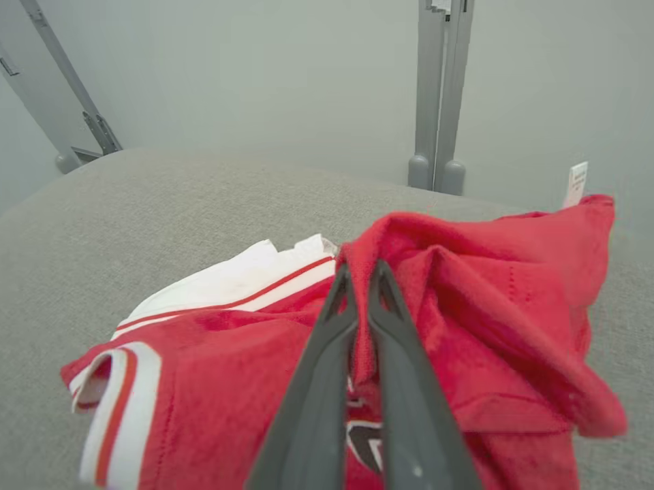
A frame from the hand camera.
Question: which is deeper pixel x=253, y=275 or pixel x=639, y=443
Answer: pixel x=253, y=275

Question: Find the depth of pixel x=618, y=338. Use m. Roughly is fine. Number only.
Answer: 0.19

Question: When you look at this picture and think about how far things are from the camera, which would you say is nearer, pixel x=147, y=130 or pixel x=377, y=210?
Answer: pixel x=377, y=210

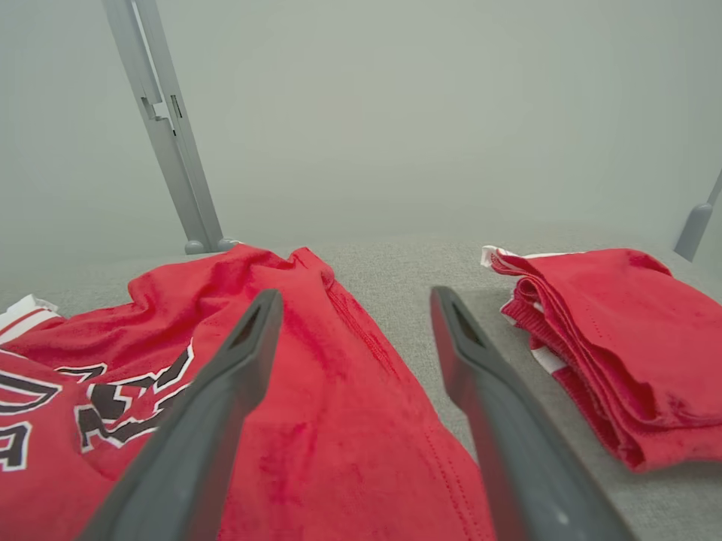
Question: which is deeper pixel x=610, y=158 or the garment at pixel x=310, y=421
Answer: pixel x=610, y=158

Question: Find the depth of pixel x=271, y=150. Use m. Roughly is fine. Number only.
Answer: 0.64

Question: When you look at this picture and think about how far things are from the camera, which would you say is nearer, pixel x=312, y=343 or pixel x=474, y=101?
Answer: pixel x=312, y=343

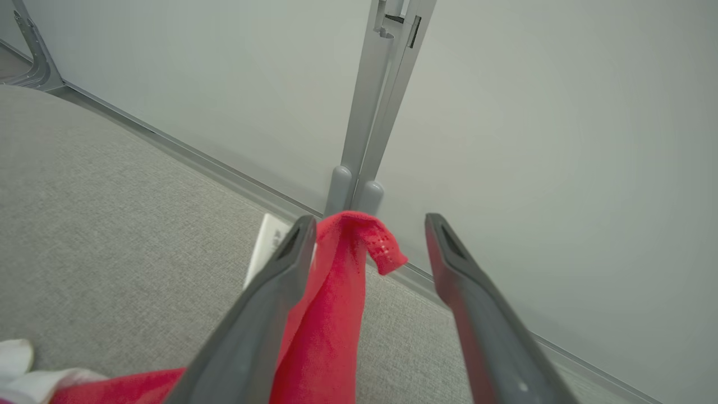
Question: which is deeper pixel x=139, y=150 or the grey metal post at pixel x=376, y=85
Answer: grey metal post at pixel x=376, y=85

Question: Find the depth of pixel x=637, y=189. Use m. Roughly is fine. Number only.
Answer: 0.33

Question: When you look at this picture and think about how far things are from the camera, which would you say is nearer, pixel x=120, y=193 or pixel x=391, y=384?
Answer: pixel x=391, y=384

